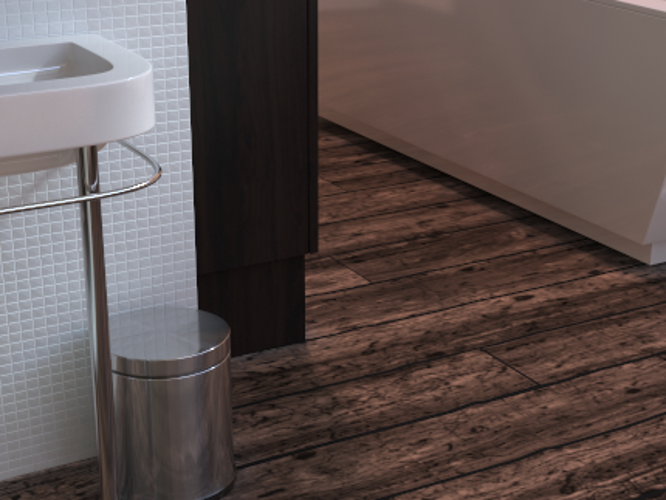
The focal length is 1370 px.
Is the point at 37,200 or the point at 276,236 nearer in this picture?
the point at 37,200

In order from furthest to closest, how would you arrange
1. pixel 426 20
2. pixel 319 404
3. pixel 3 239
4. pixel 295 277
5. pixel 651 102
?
pixel 426 20, pixel 651 102, pixel 295 277, pixel 319 404, pixel 3 239

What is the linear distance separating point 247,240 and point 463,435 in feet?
1.91

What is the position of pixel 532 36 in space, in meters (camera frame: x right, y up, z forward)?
(0.49, 0.52, 3.32)

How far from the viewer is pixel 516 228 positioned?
140 inches

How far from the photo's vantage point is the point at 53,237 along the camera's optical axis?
2.23 meters

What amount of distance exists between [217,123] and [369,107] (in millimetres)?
1600

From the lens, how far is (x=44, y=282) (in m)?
2.25

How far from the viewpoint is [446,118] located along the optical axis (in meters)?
3.76

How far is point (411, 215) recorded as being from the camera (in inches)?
144

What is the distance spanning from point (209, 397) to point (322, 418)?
406 mm

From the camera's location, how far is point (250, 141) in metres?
2.63

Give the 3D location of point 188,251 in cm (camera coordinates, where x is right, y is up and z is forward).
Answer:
(-25, 0, 236)

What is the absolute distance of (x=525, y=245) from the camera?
11.3ft

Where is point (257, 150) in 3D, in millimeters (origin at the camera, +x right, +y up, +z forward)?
(-144, 191, 2645)

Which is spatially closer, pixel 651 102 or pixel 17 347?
pixel 17 347

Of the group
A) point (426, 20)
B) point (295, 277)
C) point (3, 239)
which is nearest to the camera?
point (3, 239)

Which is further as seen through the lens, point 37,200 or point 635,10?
point 635,10

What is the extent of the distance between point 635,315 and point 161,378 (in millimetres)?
1273

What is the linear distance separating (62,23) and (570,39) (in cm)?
146

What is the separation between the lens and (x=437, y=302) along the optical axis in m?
3.08

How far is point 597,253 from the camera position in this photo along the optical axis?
3382 millimetres

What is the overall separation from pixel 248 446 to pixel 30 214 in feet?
1.92
